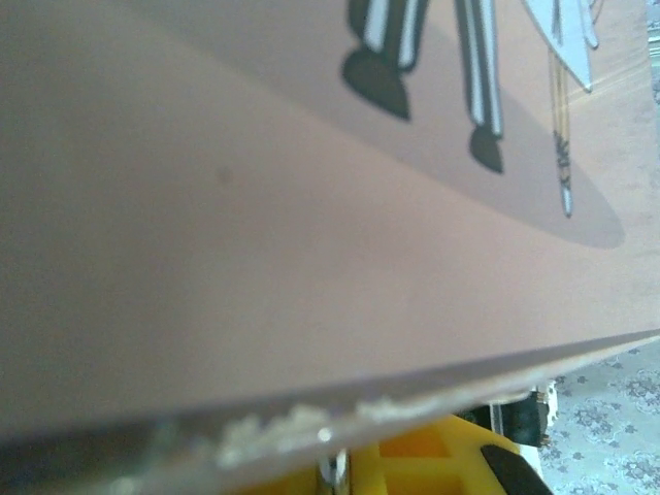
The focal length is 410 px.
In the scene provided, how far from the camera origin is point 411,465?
5.7cm

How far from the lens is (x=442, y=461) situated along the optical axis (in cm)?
5.8

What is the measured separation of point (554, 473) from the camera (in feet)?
1.917

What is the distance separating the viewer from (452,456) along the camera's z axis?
0.059 m

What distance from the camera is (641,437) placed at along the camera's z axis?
0.545 metres

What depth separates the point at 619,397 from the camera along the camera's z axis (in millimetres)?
560

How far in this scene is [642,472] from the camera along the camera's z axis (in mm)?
540
